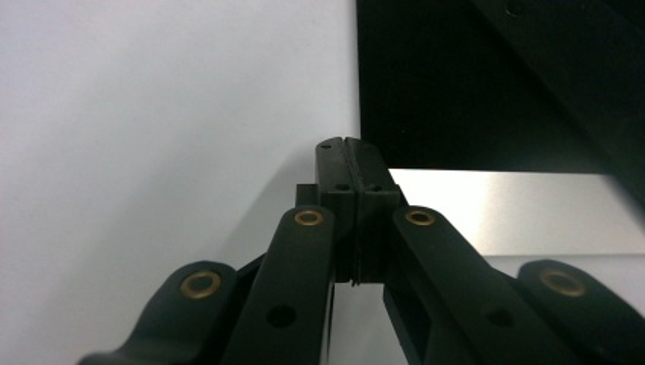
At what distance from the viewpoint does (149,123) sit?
0.107 m

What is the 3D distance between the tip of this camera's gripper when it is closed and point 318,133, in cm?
1.5

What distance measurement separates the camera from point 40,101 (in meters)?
0.104

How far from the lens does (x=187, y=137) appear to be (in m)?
0.108

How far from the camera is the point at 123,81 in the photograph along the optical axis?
10.9 cm

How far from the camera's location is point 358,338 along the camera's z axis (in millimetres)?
100

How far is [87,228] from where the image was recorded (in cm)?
9.8

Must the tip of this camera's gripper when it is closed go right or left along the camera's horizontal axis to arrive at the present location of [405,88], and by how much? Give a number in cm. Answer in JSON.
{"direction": "right", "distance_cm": 2.6}

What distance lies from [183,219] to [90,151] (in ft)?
0.120

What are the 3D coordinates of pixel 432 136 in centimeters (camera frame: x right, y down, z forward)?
(4.0, -1.7, 12.1)

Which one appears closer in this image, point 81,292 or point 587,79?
point 81,292

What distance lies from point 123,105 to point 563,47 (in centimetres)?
17.2

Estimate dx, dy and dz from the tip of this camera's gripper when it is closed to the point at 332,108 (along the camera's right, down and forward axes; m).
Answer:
(-0.001, -0.022, 0.009)

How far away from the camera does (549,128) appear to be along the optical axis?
0.421 feet

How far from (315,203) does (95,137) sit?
0.075 metres

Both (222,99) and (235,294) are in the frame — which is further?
(222,99)

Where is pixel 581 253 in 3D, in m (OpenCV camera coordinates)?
(0.094, 0.026, 0.119)

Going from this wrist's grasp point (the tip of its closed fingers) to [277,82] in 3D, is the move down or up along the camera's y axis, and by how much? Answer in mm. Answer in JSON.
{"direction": "up", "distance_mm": 31}

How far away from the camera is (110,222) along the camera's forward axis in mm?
99

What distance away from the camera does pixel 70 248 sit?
0.314 feet

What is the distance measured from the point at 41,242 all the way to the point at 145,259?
2.9cm

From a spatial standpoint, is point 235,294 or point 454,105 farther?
point 454,105

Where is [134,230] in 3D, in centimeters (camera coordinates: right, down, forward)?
(-5.7, 1.4, 9.9)

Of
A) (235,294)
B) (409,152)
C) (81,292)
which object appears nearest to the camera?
(235,294)

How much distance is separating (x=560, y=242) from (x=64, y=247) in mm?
163

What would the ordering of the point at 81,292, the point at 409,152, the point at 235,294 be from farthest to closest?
the point at 409,152
the point at 81,292
the point at 235,294

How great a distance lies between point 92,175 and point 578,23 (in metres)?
0.198
